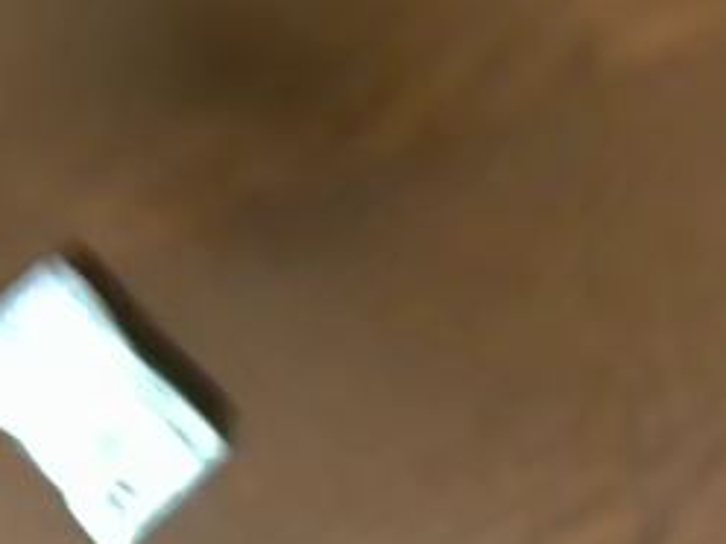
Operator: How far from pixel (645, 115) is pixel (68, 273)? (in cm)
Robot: 23.3
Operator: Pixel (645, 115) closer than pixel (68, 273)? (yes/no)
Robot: no
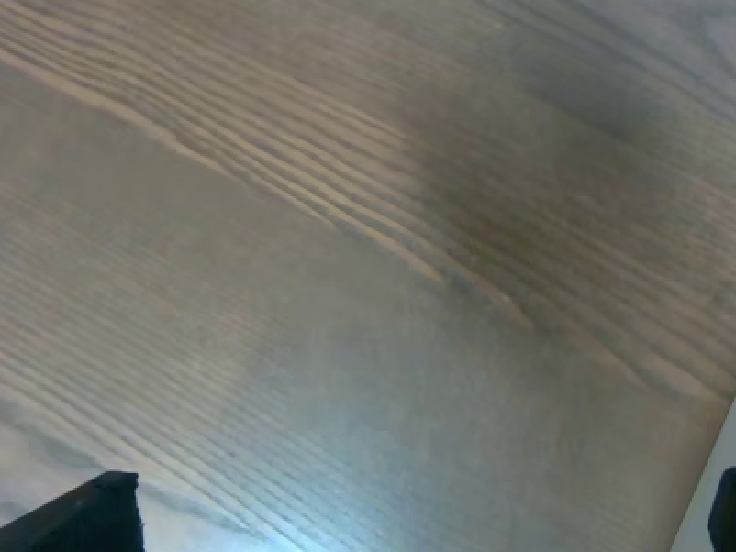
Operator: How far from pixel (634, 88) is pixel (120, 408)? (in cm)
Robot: 38.8
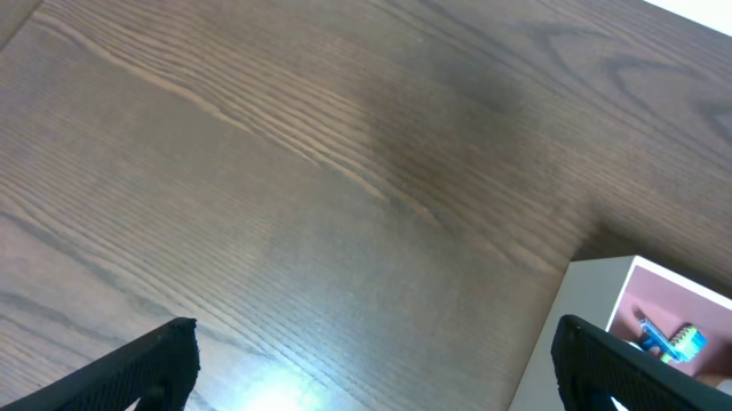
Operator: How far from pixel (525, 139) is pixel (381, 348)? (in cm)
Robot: 25.7
